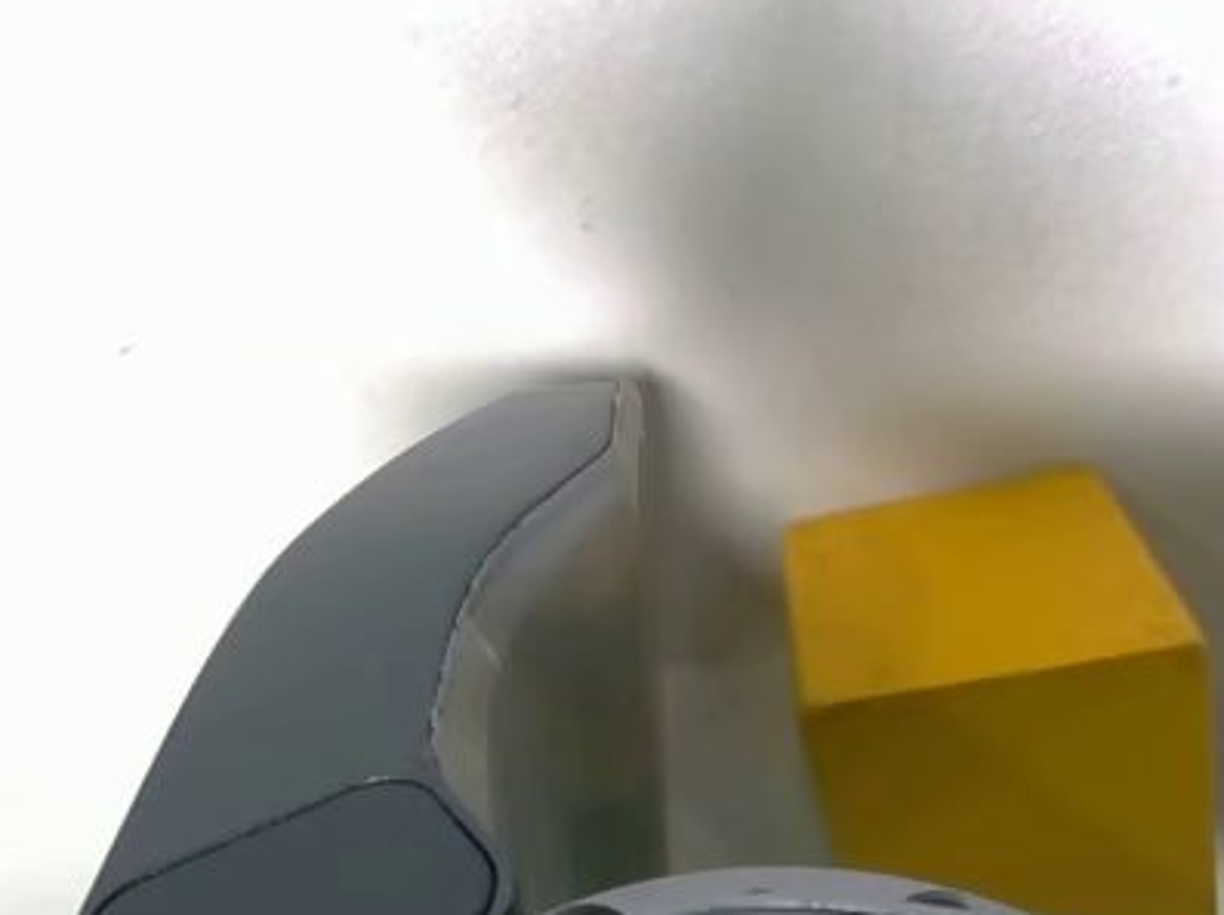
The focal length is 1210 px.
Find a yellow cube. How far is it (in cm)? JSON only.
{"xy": [1003, 694], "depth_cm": 11.6}
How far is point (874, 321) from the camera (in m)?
0.142
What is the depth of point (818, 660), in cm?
12.5
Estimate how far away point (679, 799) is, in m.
0.176
